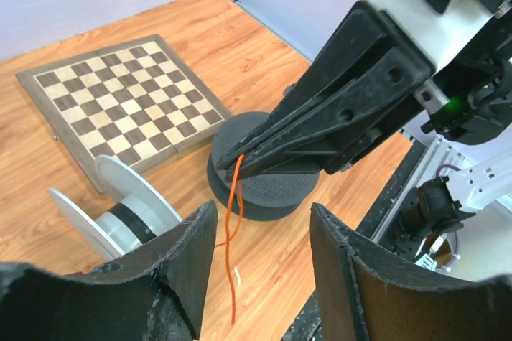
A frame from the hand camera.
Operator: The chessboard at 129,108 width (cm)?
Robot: Approx. 28.6 centimetres
